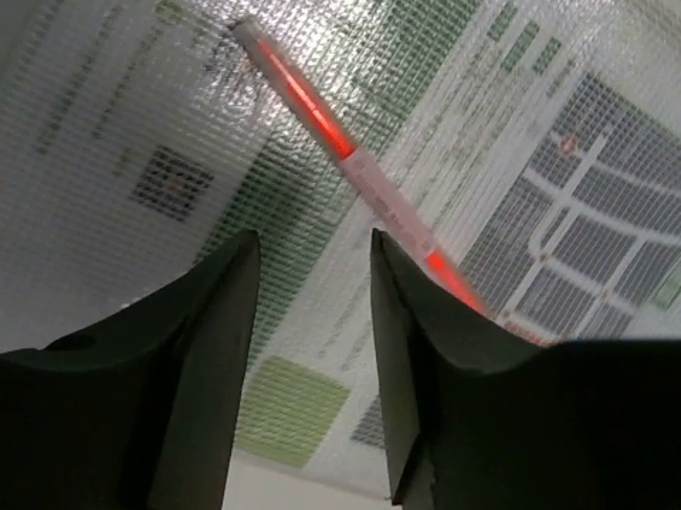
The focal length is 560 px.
(1) Which way along the image's horizontal axis does the pouch at (139, 87) need to go to meet the red pen at (351, 152)? Reply with left or right.
Solution: right
(2) Say the robot moves its gripper 1.8 centimetres forward in the direction it's pointing. Would the fingertips end up past where they'd be level with the red pen at (351, 152)? Answer yes or no.
Solution: no
(3) After a forward step of 10 centimetres, would the gripper's fingertips sit beyond the pouch at (139, 87)? Answer yes or no.
Solution: yes
